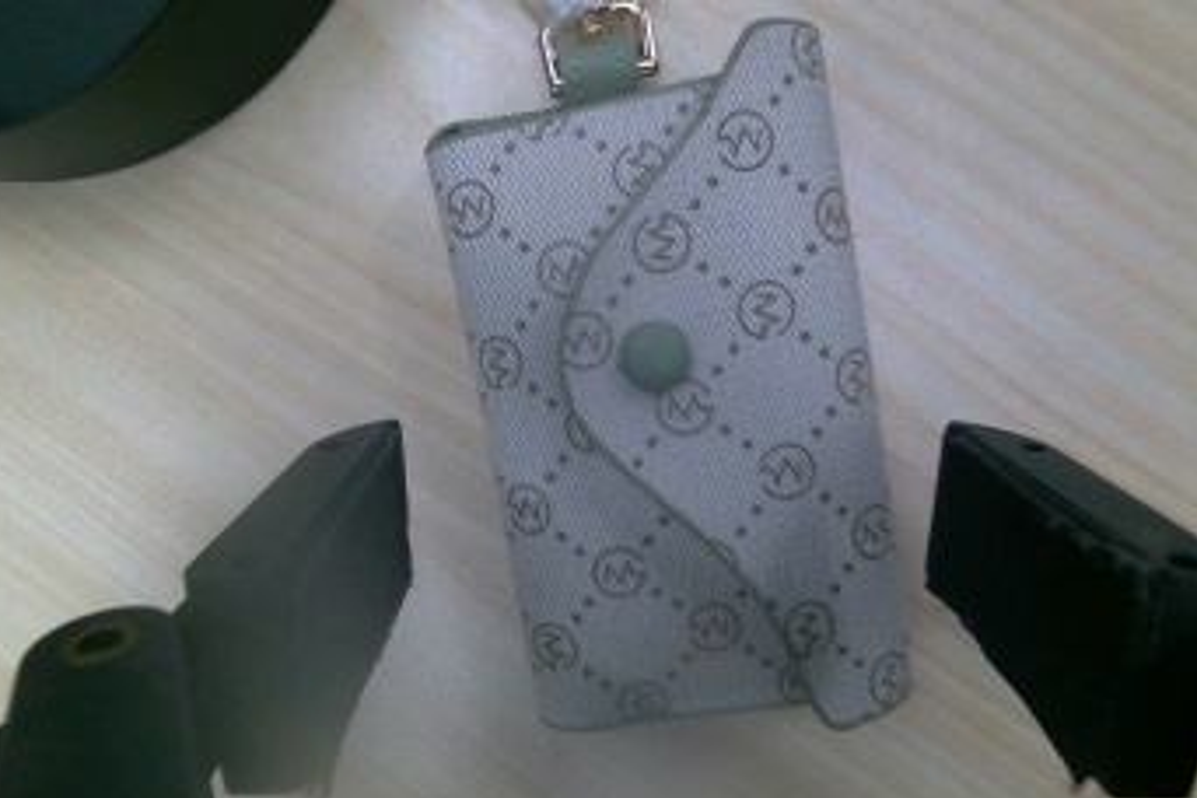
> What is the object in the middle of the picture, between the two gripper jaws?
It is a small patterned pouch with a snap-style flap.
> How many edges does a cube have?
Twelve edges.
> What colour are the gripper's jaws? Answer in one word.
Black
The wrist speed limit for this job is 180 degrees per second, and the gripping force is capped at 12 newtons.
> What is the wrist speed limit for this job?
The wrist speed limit is 180 degrees per second.
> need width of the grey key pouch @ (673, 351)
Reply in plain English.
Edge to edge, the grey key pouch @ (673, 351) spans 2.4 inches.
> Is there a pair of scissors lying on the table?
No, there isn't.
